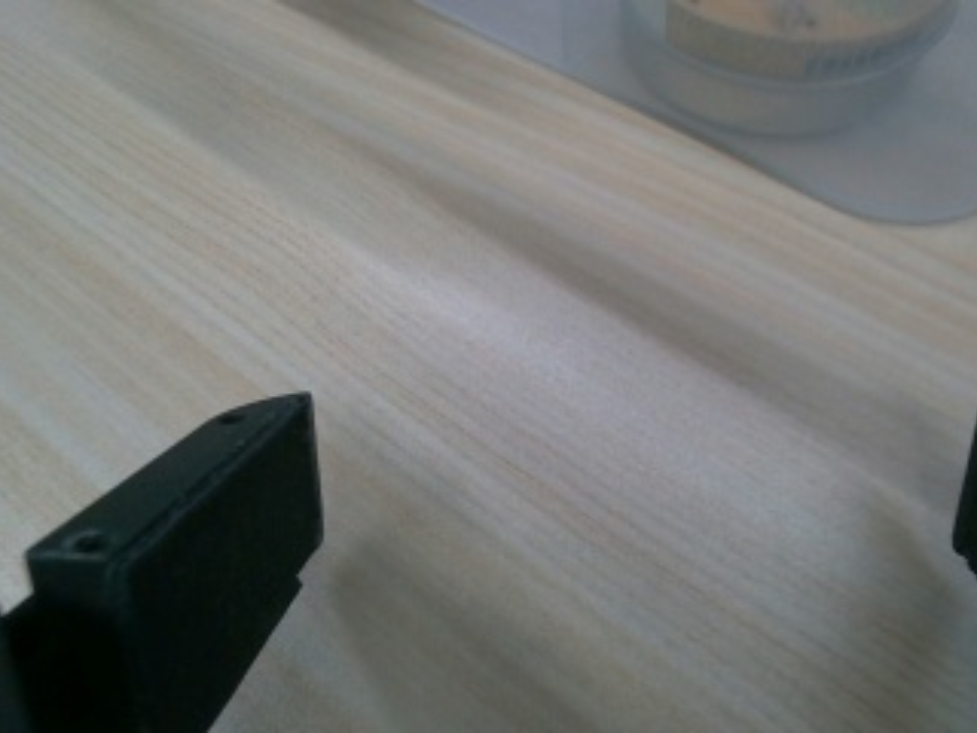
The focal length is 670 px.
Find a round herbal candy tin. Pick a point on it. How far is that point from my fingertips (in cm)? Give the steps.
Where the fingertips would meet: pixel (622, 404), depth: about 11.2 cm
Round herbal candy tin: pixel (780, 68), depth: about 15.3 cm
Ahead = object depth - fingertip depth = 15.3 - 11.2 = 4.1 cm
Right of the fingertips: about 4.0 cm
Down from the fingertips: about -7.5 cm
Distance = sqrt(ahead^2 + right^2 + down^2) = sqrt(4.1^2 + 4.0^2 + (-7.5)^2) = 9.4 cm
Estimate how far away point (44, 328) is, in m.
0.120
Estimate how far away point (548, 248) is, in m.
0.129
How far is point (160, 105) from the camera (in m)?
0.147
